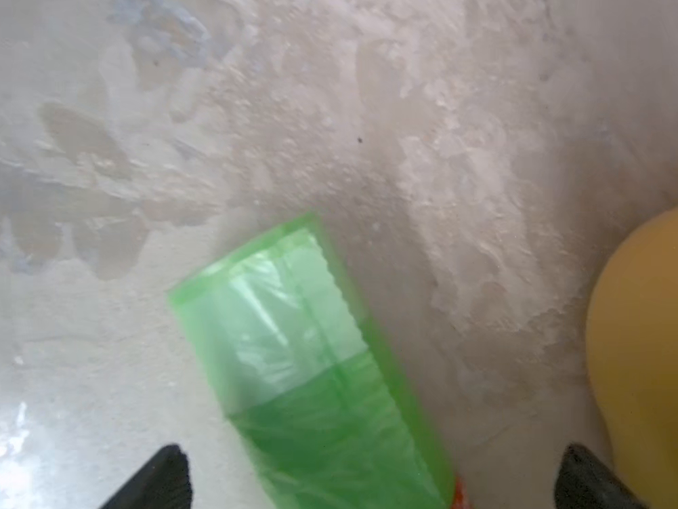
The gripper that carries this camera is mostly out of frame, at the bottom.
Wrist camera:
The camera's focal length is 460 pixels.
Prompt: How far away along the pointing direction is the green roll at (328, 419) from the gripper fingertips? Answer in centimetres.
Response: Approx. 1.4 cm.

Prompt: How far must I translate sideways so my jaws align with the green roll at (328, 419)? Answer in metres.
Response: Roughly 0.011 m left.

